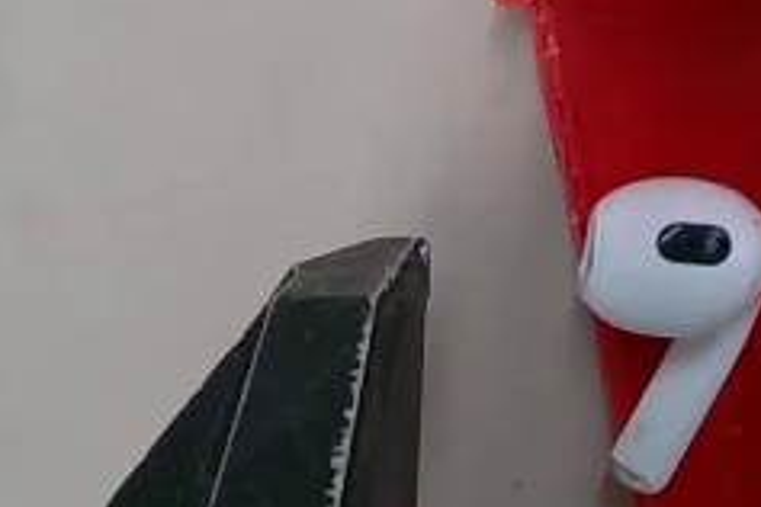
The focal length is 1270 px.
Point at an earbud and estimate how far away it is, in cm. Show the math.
Pixel: (682, 255)
Opposite edges: (581, 298), (733, 359)
Apparent size = √((733 - 581)² + (359 - 298)²) = 164 px
Real size ≈ 1.5 cm
Distance = focal length · real size / apparent size = 1270 · 1.5 / 164 = 11.6 cm
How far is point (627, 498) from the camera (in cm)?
11.9
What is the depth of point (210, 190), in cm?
11.6
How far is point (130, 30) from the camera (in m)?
0.114
